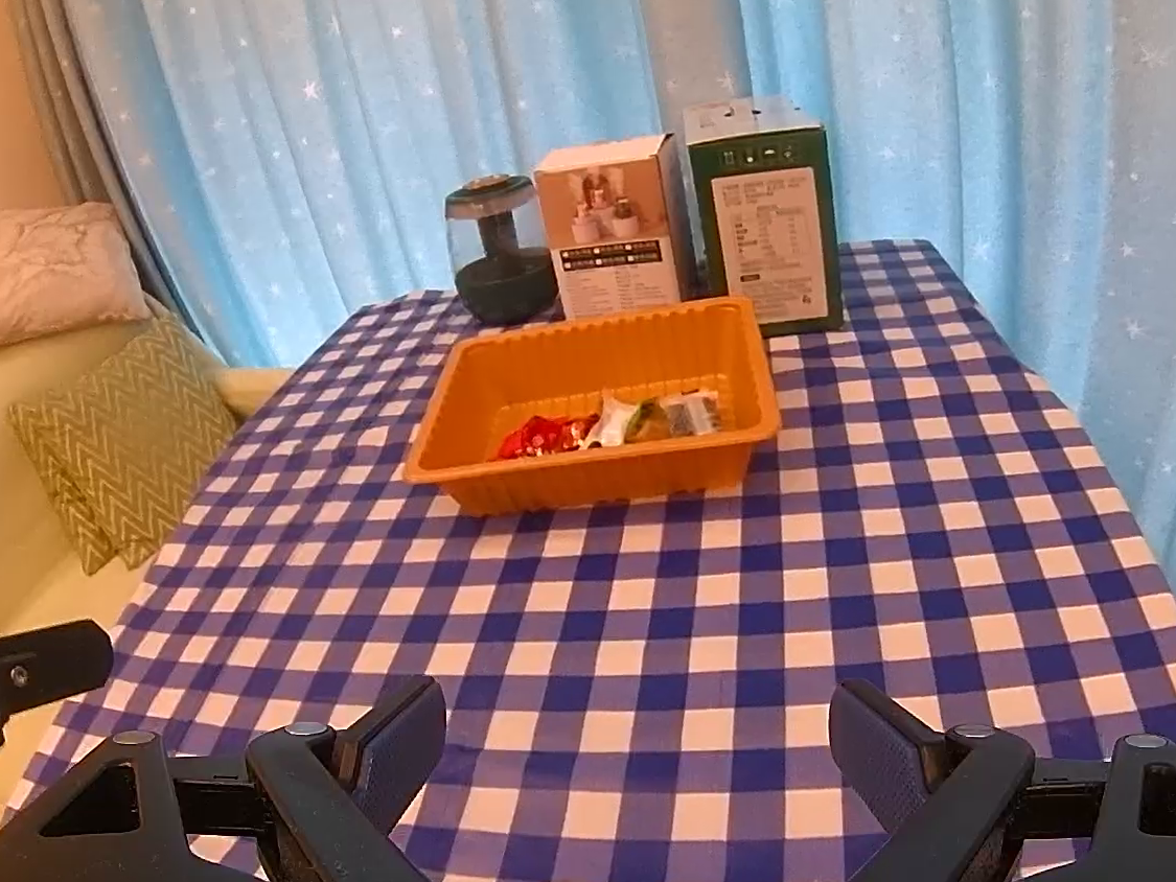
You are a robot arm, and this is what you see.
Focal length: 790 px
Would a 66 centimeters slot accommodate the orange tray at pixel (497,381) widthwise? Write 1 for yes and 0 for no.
1

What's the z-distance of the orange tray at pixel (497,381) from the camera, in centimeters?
72.3 centimeters

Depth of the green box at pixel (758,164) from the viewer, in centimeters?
66.0 centimeters

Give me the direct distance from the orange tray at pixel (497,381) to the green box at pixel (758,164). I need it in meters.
0.316 meters

